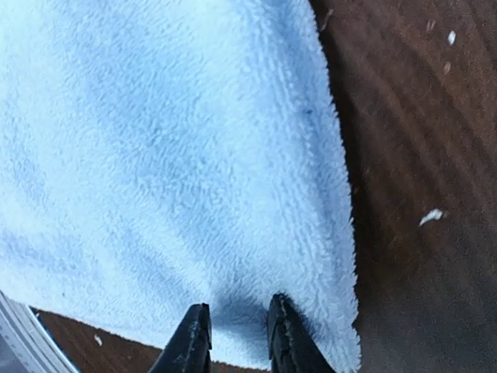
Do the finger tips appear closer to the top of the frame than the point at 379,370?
Yes
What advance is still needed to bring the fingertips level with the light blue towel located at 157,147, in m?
0.023 meters
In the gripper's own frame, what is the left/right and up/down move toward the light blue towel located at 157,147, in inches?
Left by 1.0 inches, then up by 2.0 inches
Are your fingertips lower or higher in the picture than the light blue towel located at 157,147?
Lower
